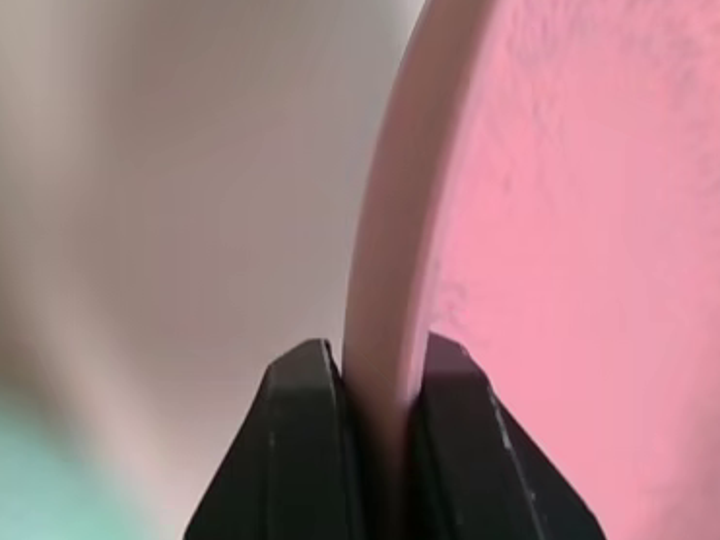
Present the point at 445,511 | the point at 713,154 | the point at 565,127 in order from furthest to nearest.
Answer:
the point at 713,154, the point at 565,127, the point at 445,511

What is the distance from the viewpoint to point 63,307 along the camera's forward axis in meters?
0.161

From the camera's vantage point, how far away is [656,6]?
0.514 feet

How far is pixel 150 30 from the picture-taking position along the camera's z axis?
0.184 metres

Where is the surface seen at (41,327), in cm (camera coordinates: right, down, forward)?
(-6.7, 1.2, 15.5)

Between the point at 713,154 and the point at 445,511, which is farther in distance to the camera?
the point at 713,154

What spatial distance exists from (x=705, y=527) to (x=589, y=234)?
0.103 metres

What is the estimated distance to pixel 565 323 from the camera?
0.145 metres

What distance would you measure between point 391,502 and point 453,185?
0.031 metres

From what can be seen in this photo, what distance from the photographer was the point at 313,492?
0.215 feet

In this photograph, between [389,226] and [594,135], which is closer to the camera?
[389,226]

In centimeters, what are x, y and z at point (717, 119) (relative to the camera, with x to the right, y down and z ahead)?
(8.3, -3.5, 19.0)

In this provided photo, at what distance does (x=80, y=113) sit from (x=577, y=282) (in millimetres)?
110

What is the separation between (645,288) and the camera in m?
0.173

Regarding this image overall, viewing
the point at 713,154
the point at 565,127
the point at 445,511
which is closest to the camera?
the point at 445,511

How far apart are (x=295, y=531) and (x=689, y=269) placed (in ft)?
0.509

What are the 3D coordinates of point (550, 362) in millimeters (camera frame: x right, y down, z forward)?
(34, 17, 142)

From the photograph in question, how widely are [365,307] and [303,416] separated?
1.4 centimetres

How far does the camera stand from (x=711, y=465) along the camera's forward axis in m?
0.209

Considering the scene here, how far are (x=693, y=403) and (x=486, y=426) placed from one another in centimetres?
14.9

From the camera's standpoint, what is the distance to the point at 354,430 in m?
0.077

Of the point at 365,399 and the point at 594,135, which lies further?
the point at 594,135

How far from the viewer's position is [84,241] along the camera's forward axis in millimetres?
167
